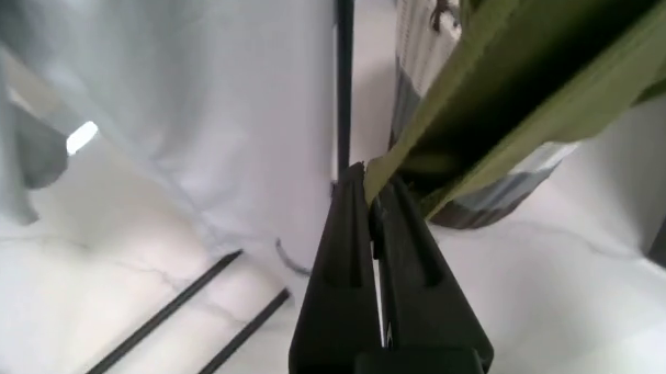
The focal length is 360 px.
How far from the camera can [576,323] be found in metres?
0.69

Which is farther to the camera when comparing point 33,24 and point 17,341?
point 17,341

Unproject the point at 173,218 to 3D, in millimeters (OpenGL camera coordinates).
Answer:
(-368, -74, -823)

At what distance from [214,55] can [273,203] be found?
0.608ft

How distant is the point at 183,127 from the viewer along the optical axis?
1.095 ft

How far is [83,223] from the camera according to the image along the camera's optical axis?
32.11 inches

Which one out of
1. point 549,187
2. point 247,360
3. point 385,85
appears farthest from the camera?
point 385,85

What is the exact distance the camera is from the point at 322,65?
0.27 metres

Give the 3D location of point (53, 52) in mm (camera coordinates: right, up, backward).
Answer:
(-203, 98, -255)

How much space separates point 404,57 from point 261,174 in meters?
0.36

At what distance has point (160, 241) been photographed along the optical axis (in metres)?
0.78

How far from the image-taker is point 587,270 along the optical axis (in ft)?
2.45

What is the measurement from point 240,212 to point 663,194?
1.01m

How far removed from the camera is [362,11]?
1.37 meters

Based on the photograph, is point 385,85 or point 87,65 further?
point 385,85

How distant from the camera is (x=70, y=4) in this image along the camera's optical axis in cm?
22.4

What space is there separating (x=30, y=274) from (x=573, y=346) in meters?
1.10

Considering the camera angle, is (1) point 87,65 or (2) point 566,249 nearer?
(1) point 87,65

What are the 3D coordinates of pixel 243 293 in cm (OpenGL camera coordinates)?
(-18.0, -21.3, -71.2)

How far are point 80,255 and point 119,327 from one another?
0.678ft

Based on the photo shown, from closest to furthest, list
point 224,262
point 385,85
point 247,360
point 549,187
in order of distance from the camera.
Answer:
point 247,360
point 224,262
point 549,187
point 385,85

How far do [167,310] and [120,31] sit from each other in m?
0.59

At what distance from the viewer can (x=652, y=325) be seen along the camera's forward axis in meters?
0.69
